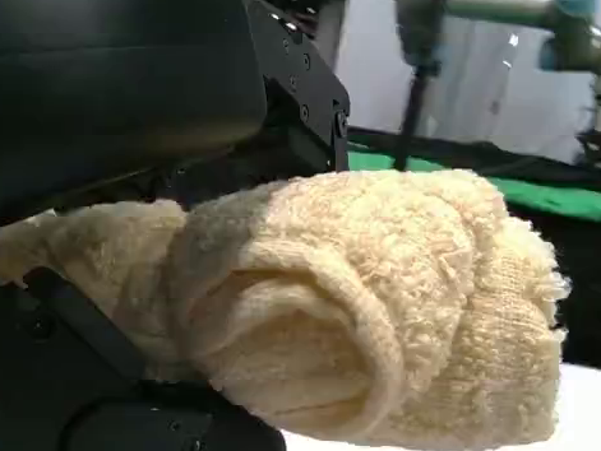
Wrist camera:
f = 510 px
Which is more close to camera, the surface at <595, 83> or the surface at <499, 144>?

I'd say the surface at <595, 83>.

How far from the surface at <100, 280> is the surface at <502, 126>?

~195.4 cm

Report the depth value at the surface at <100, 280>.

About 9.8 cm from the camera.

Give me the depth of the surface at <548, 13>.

Roughly 104.2 cm.

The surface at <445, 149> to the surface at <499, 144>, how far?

I'd say 89.1 cm.

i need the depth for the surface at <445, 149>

109.4 cm.

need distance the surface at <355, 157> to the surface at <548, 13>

My estimate is 52.0 cm.

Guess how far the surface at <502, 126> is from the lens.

Maybe 186.1 cm.

